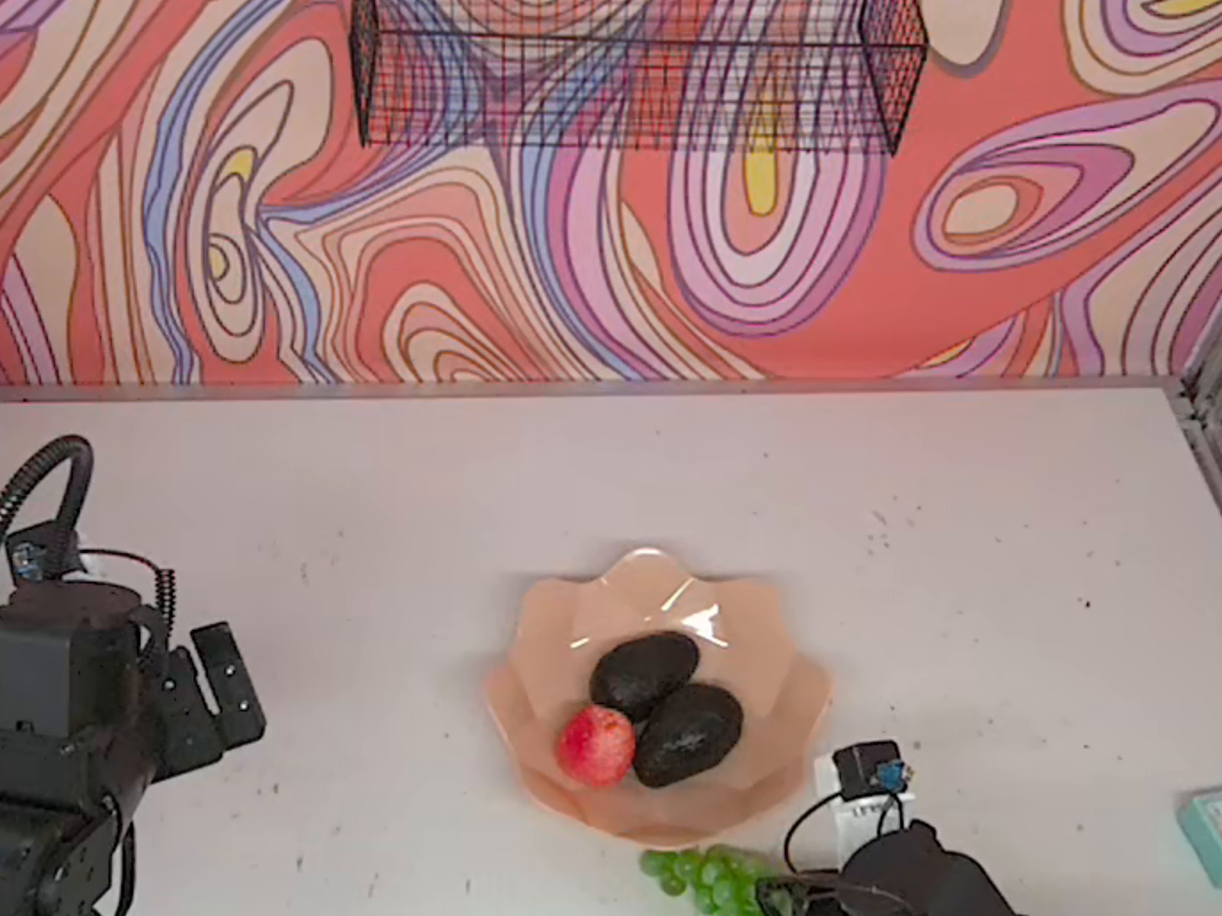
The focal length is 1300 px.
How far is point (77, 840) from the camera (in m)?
0.530
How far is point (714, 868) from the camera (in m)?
0.890
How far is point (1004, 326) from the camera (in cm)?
124.5
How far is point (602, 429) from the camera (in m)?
1.257
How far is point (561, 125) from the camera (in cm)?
108.5
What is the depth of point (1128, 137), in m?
1.086
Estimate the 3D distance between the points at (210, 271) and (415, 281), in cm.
18.4
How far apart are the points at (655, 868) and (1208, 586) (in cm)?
56.6
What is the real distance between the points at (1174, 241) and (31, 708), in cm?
105.7
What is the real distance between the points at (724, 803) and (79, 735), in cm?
52.2
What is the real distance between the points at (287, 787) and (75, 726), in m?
0.429
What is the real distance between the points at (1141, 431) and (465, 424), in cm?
64.6
